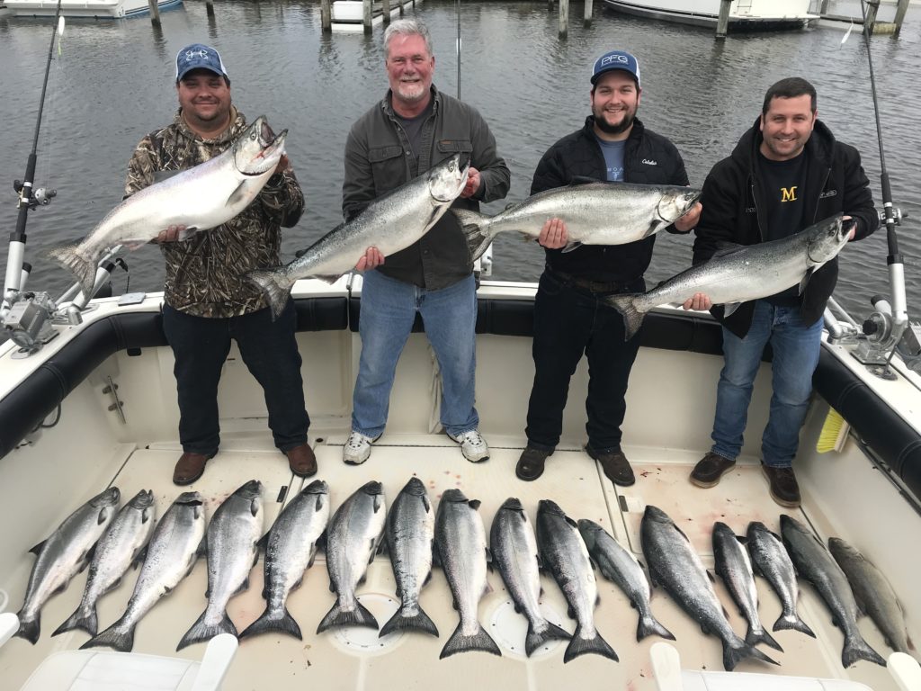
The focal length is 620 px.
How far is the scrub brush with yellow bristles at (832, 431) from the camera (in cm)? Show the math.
Endpoints: (834, 409), (819, 453)
Physical size ≈ 26.4 cm
Size in the image = sqrt((834 - 819)^2 + (453 - 409)^2) = 46 px
Distance from the camera = focal length * physical size / size in the image = 620 * 26.4 / 46 = 355.8 cm
